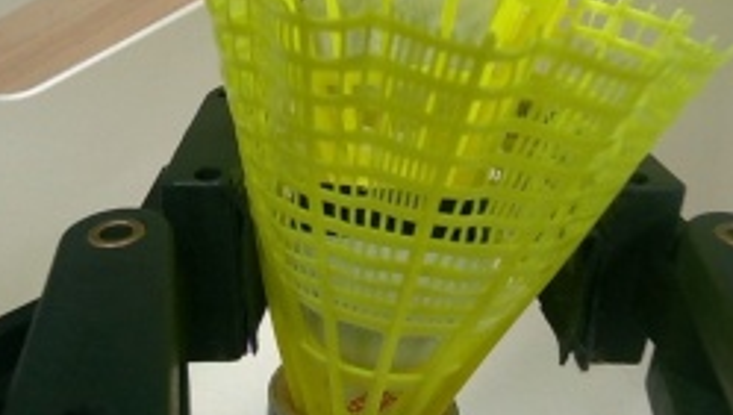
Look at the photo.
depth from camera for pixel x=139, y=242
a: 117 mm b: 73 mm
b
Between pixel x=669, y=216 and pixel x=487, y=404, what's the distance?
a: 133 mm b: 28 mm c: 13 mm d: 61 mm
a
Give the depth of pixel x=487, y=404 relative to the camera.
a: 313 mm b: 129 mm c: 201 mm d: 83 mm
c
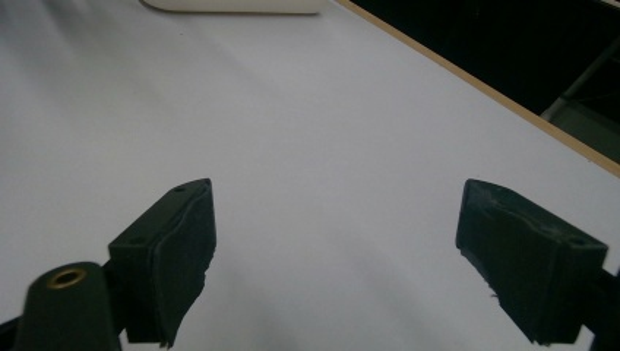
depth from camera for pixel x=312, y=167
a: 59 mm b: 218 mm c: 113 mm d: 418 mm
b
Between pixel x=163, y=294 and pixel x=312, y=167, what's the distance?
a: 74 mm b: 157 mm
b
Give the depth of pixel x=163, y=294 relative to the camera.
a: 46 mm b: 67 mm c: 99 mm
b
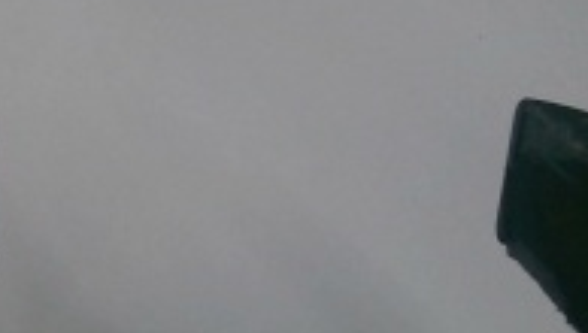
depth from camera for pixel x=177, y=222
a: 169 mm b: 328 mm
a
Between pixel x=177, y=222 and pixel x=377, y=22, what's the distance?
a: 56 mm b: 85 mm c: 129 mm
c
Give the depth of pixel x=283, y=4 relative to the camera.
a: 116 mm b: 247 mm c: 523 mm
b
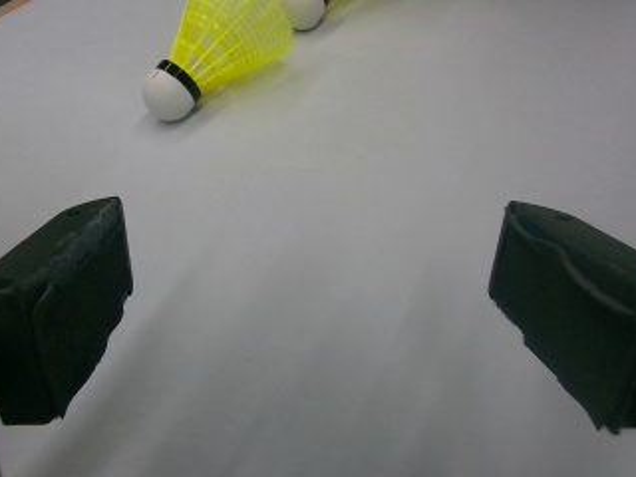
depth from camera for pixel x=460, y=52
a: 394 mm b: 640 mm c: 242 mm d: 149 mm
c
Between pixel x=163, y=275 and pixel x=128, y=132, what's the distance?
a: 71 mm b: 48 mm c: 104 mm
c
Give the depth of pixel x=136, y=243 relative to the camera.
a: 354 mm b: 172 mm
b
